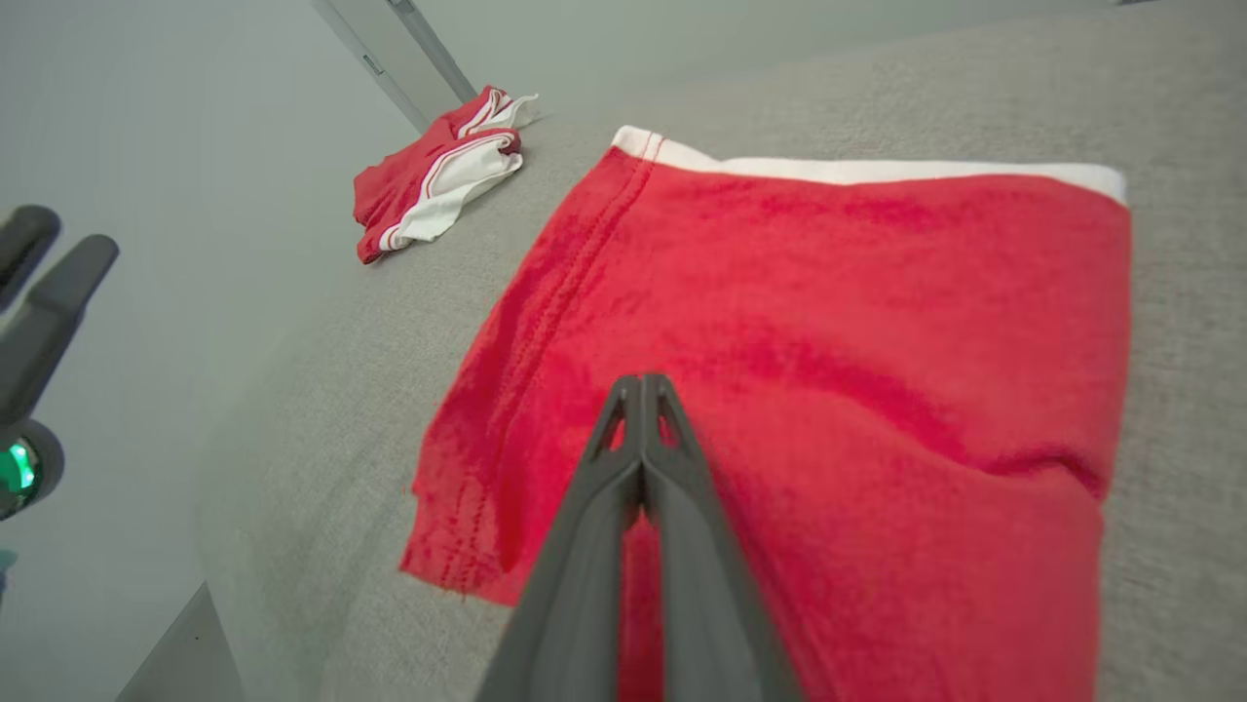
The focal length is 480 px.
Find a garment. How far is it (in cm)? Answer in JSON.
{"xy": [413, 191], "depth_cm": 42.0}
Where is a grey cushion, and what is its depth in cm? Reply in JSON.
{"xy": [1106, 86], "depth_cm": 17.4}
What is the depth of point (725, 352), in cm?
12.8
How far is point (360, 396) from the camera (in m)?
0.297
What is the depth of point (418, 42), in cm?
90.2
